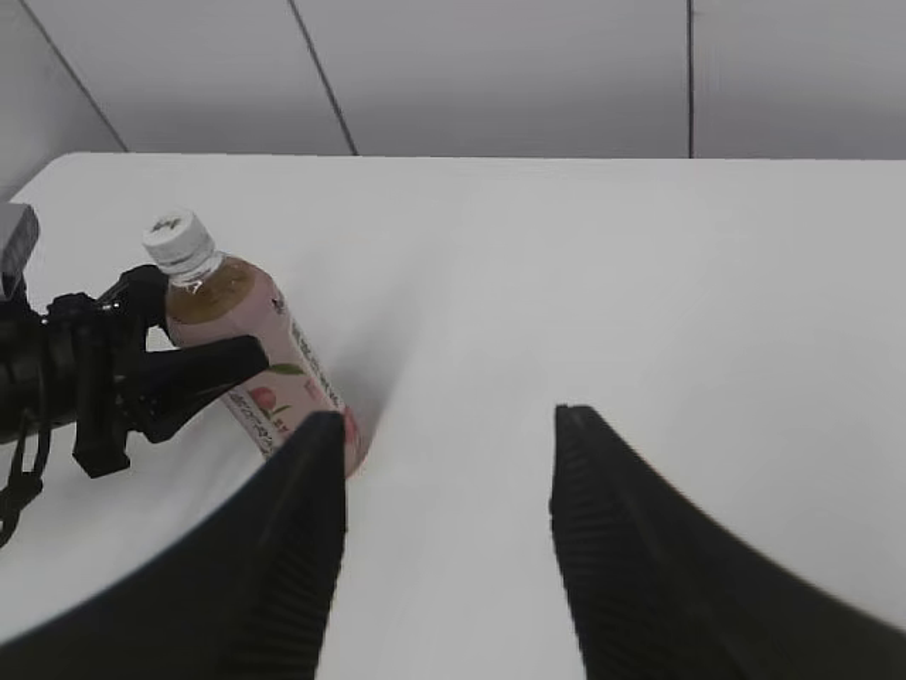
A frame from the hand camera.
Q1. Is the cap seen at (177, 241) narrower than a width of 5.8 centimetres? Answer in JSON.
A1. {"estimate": true}

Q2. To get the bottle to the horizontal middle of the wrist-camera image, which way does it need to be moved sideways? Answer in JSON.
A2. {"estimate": "right"}

